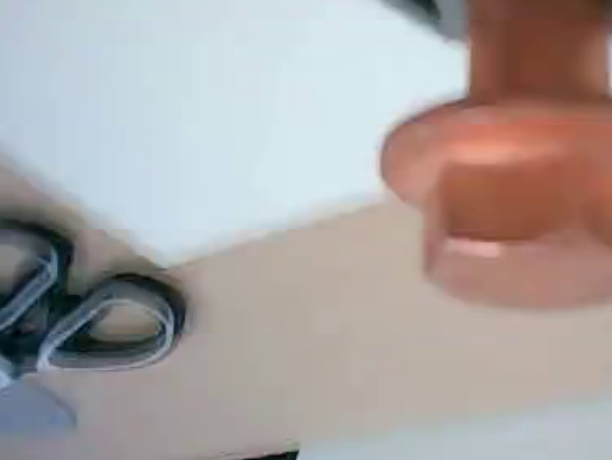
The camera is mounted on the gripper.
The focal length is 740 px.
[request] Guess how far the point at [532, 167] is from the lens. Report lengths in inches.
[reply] about 3.1 inches
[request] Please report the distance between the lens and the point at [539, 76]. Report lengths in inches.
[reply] about 3.1 inches
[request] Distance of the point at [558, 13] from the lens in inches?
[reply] about 3.2 inches
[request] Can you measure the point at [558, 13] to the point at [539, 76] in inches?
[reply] about 0.3 inches
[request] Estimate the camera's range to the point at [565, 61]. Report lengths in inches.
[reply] about 3.2 inches
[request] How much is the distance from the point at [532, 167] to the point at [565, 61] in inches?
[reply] about 0.5 inches
